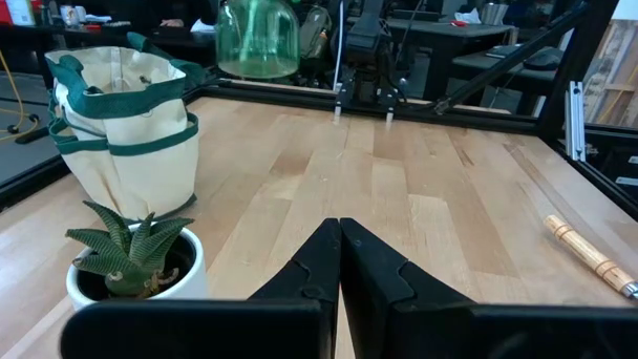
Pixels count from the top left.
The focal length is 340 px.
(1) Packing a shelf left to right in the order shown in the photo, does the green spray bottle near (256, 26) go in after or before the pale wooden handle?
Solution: before
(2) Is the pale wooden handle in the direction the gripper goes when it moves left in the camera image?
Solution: no
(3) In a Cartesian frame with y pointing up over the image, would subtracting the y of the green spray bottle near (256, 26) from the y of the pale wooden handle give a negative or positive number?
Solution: negative
